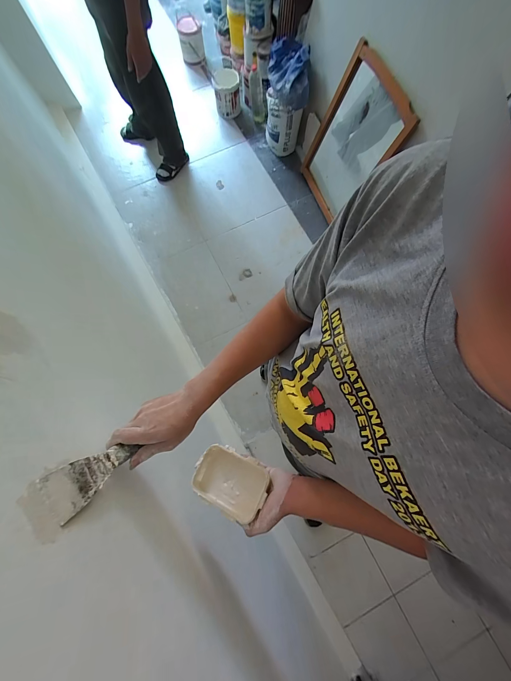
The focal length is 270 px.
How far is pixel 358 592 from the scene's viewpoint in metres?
1.286

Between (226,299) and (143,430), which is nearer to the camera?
(143,430)

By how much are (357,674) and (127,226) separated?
255.5 centimetres

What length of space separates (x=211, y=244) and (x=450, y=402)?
5.716 ft

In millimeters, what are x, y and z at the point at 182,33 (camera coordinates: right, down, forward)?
(-479, -2008, 1785)

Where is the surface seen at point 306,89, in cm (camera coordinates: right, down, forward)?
(25.7, -125.3, 136.6)

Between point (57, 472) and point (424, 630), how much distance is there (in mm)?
1828

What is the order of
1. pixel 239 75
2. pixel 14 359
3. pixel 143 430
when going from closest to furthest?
1. pixel 14 359
2. pixel 143 430
3. pixel 239 75

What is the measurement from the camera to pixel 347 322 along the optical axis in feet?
0.885

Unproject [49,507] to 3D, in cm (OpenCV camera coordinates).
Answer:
(-20.6, 16.7, 27.2)

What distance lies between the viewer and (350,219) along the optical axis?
0.283m

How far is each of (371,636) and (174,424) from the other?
158.3cm

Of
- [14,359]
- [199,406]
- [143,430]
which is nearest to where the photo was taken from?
[14,359]

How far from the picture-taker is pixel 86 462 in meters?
0.335

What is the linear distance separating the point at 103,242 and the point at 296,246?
1.153 meters

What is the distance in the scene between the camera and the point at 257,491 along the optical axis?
52.1cm

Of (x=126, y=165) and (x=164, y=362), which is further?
(x=126, y=165)

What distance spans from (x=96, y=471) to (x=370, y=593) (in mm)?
1583

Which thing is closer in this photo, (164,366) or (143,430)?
(143,430)

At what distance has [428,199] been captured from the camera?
8.69 inches

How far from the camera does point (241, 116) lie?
183.7 centimetres

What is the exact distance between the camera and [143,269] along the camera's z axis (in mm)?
1710

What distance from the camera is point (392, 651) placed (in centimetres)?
121.8
